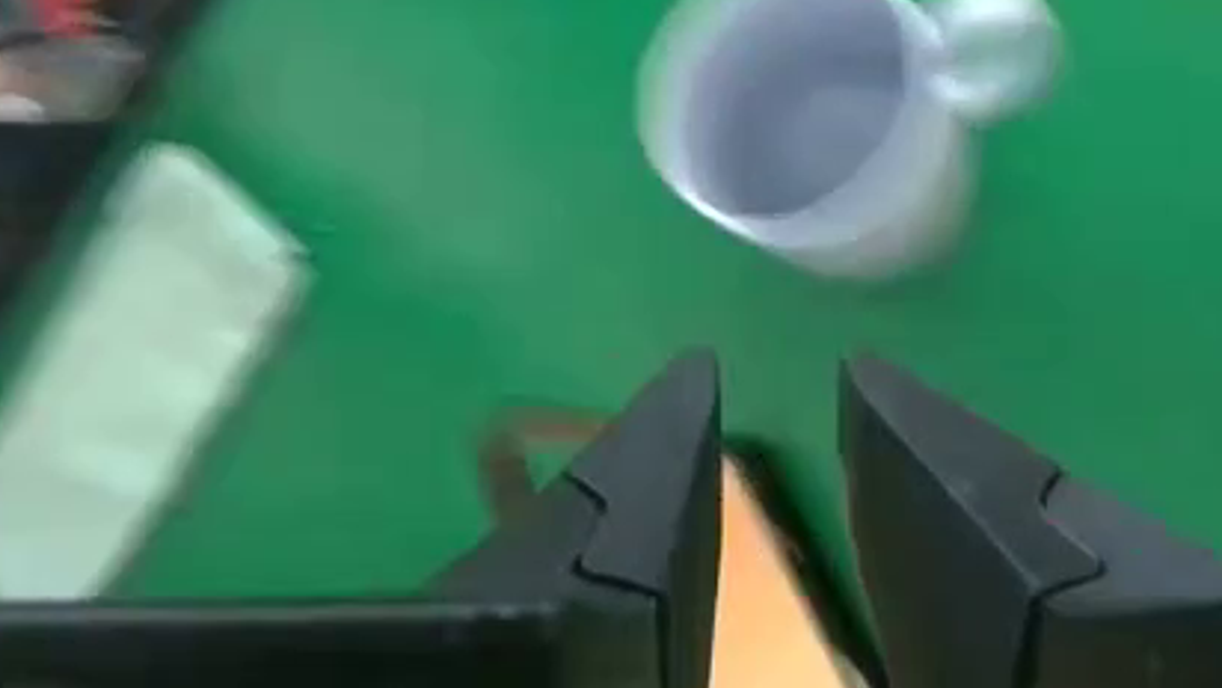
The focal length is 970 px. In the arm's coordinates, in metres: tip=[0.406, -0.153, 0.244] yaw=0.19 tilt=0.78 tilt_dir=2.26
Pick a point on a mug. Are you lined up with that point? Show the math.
Mug: at (870, 84)
Going straight down, the gripper lands at: (1060, 490)
Offset right in the image ≈ -0.051 m
Offset up in the image ≈ 0.149 m
Image right, in the arm's axes = (cos(yaw), sin(yaw)) = (cos(0.19), sin(0.19)) = (0.982, 0.189)
Image up, in the arm's axes = (-sin(yaw), cos(yaw)) = (-0.189, 0.982)
Move = offset right × image right + offset up × image up = -0.051 × (0.982, 0.189) + 0.149 × (-0.189, 0.982) = (-0.078, 0.137) m
New position = tip + move = (0.406, -0.153) + (-0.078, 0.137) = (0.328, -0.016) m
Distance to move = √((-0.078)² + 0.137²) = 0.158 m
Lined up (within 0.02 m)? 0.158 ≥ 0.02, so no
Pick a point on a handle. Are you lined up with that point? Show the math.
Handle: at (1001, 40)
Going straight down, the gripper lands at: (1060, 490)
Offset right in the image ≈ -0.005 m
Offset up in the image ≈ 0.172 m
Image right, in the arm's axes = (cos(yaw), sin(yaw)) = (cos(0.19), sin(0.19)) = (0.982, 0.189)
Image up, in the arm's axes = (-sin(yaw), cos(yaw)) = (-0.189, 0.982)
Move = offset right × image right + offset up × image up = -0.005 × (0.982, 0.189) + 0.172 × (-0.189, 0.982) = (-0.037, 0.168) m
New position = tip + move = (0.406, -0.153) + (-0.037, 0.168) = (0.369, 0.015) m
Distance to move = √((-0.037)² + 0.168²) = 0.172 m
Lined up (within 0.02 m)? 0.172 ≥ 0.02, so no
